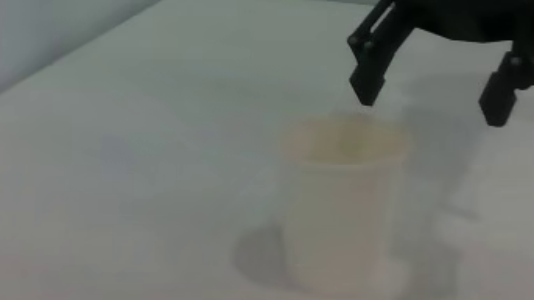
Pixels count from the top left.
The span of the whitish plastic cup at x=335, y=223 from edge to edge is 5.5 centimetres.
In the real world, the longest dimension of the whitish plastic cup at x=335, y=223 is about 9.7 centimetres.
